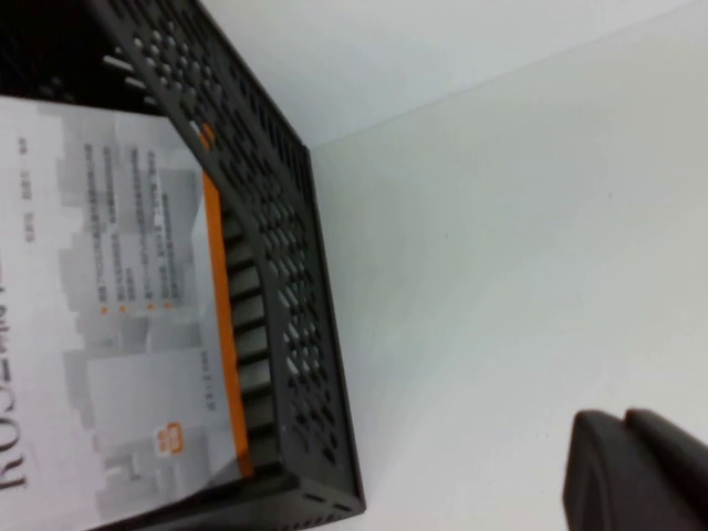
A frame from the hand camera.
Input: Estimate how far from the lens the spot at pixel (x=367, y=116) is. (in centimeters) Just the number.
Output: 48.3
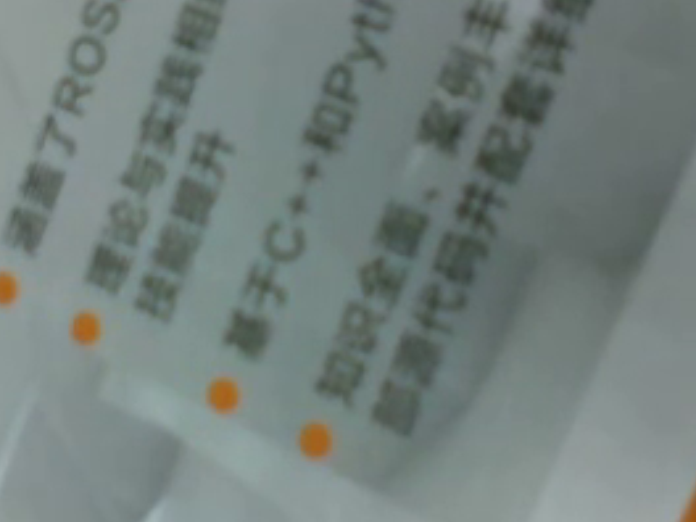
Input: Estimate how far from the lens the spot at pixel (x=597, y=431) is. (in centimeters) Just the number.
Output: 10.6
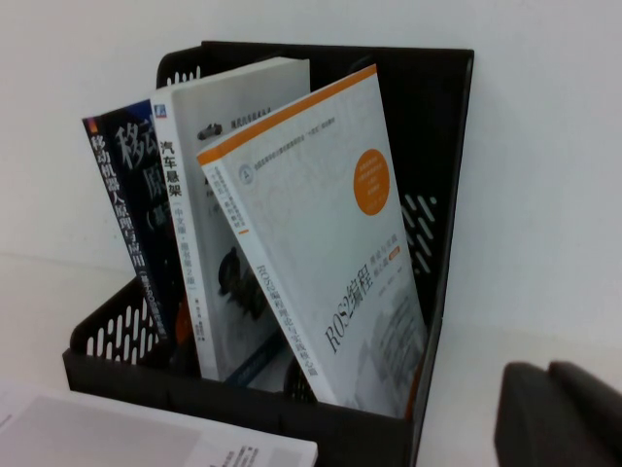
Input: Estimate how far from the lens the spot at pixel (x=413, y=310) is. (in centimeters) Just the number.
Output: 53.4
